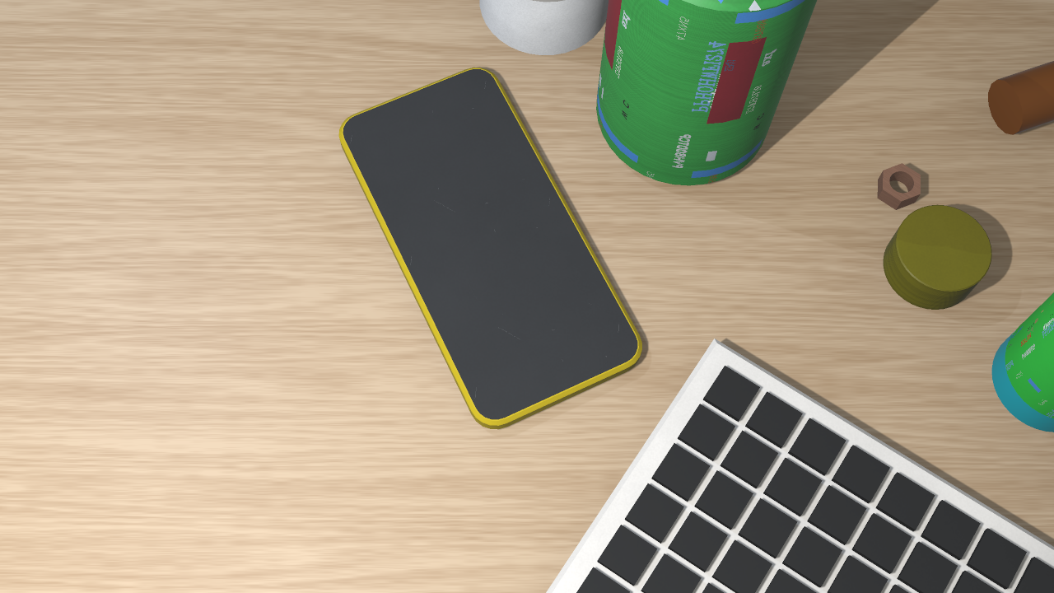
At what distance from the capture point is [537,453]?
1.626 feet

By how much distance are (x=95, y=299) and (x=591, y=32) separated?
0.243 metres

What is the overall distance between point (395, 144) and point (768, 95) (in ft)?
0.523

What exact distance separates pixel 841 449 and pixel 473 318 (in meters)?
0.153

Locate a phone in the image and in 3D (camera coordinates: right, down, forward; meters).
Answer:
[489, 248], at (-0.015, -0.020, 0.521)

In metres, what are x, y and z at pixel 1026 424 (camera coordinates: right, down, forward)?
(0.200, 0.051, 0.503)

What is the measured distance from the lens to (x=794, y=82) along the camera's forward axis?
563 mm

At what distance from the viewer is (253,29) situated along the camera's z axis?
0.570m

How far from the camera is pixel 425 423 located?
1.639 ft

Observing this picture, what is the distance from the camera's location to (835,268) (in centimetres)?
52.8

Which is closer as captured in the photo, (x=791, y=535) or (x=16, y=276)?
(x=791, y=535)

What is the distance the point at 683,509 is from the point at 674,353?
0.069 m

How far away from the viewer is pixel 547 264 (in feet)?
1.700

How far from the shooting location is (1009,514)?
19.24 inches

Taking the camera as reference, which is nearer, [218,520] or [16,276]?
[218,520]

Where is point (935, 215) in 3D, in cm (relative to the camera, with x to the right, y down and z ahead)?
(16.8, -3.3, 51.6)

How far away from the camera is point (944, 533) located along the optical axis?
46.8 centimetres

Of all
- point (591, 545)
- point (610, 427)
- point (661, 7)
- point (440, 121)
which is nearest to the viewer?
point (661, 7)

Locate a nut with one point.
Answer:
[902, 177]
